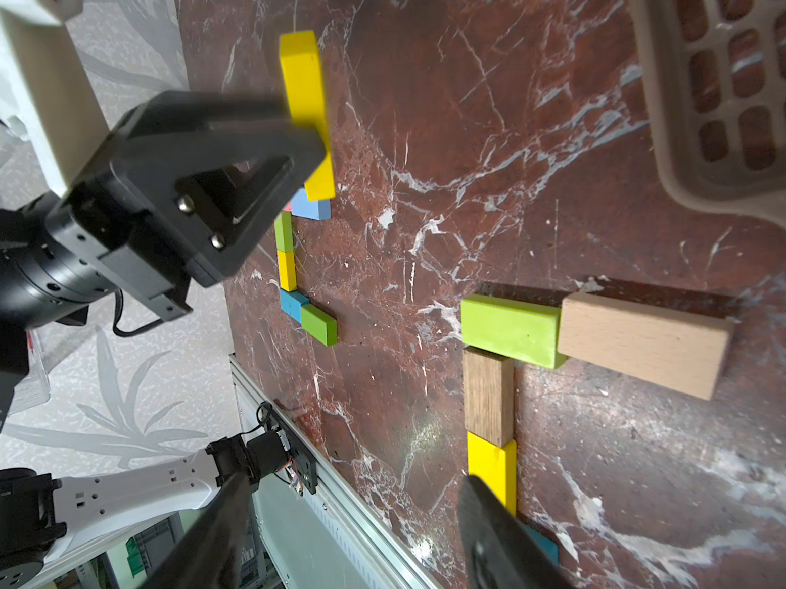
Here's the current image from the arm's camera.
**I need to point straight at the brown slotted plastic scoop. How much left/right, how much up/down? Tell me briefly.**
Approximately 5.5 inches to the right and 4.1 inches up.

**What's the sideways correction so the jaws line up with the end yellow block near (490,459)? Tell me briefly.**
My estimate is 3.7 inches to the right.

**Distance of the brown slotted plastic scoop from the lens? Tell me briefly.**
It's about 4.8 inches away.

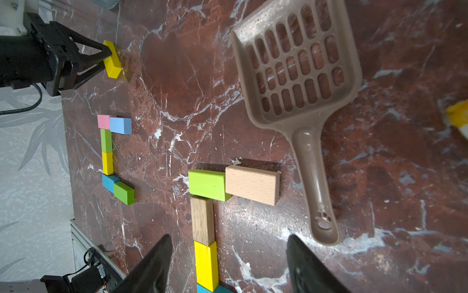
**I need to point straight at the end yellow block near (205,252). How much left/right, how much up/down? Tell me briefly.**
Approximately 1.3 inches to the left and 5.2 inches down.

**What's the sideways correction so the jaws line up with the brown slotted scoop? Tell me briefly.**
My estimate is 2.2 inches to the right.

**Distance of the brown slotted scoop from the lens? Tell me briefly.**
It's about 5.8 inches away.

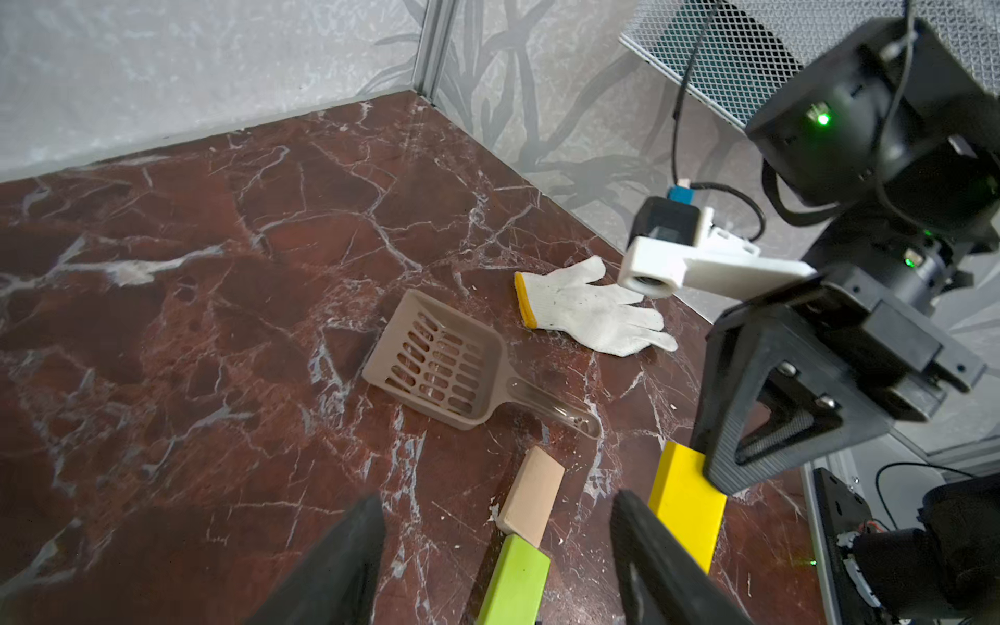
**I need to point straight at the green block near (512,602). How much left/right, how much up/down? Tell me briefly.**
Approximately 0.3 inches to the right and 6.0 inches down.

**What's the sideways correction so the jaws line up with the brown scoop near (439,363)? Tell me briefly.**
My estimate is 1.9 inches to the left.

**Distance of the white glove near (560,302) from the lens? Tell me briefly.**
It's about 15.6 inches away.

